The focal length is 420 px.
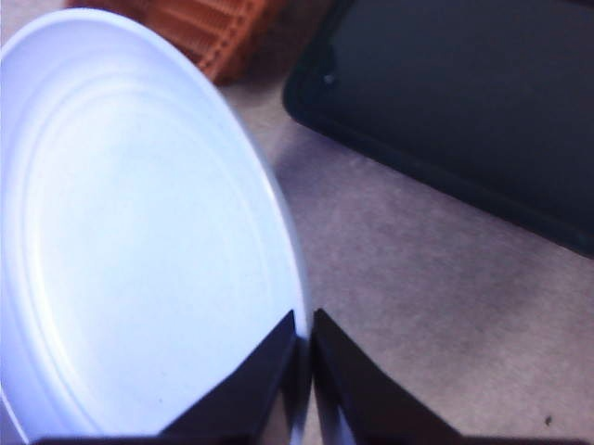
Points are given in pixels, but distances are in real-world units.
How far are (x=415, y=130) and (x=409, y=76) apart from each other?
0.043m

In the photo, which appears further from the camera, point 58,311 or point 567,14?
point 567,14

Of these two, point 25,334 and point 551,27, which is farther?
point 551,27

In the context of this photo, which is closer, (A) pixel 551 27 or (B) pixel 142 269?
(B) pixel 142 269

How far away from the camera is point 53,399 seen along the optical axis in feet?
0.642

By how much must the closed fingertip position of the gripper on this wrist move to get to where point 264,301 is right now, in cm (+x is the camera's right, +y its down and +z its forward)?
(-1.4, -0.3, 1.4)

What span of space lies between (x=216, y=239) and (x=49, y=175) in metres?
0.099

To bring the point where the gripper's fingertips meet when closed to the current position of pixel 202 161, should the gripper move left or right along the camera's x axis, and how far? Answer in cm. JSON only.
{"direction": "left", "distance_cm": 3.6}

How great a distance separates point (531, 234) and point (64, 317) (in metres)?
0.263

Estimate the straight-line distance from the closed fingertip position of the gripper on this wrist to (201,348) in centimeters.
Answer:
5.4

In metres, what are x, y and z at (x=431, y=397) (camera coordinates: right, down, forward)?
(0.079, 0.110, 0.261)

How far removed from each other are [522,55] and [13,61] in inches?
11.38

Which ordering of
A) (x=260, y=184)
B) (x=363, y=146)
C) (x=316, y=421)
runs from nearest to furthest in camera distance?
(x=260, y=184), (x=316, y=421), (x=363, y=146)

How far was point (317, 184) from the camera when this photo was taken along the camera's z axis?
0.318 meters

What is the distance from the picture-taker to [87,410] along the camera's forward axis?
0.188m

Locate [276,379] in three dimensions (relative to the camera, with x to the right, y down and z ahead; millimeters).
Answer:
(-5, 31, 81)

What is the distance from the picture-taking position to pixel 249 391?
77 mm

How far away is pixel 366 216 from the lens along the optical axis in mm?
300

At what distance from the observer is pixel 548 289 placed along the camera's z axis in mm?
252

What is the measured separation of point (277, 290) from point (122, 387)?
96 millimetres

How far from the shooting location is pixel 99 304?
0.185m

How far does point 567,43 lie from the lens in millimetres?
273

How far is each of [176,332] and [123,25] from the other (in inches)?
4.29

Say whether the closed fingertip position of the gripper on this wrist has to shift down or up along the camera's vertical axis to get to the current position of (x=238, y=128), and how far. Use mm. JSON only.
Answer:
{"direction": "up", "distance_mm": 53}

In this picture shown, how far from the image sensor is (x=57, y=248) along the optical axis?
7.73 inches

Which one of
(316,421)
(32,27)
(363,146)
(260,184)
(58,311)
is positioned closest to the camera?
(260,184)

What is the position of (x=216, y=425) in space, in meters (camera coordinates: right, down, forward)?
(-0.014, 0.033, 0.067)
